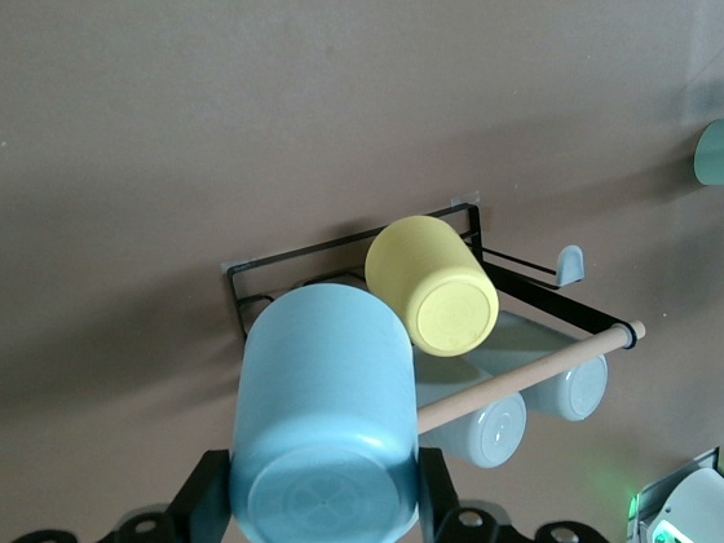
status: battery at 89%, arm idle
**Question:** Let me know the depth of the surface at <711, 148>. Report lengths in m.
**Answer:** 0.579

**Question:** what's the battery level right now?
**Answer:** the battery is at 89%.

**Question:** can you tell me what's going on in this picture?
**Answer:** a black gripper is around a light blue cup, next to a black wire rack with a wooden rod and a few other cups, against a plain greyish-brown surface.

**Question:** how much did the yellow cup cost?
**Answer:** i can't tell the yellow cup's price from a photo.

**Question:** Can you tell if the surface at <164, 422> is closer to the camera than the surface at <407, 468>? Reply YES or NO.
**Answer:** NO

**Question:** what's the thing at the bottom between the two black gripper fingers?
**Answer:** a light blue cup

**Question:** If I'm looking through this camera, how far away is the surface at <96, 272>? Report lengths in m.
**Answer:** 0.350

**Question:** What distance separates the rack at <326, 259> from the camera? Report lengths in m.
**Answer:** 0.423

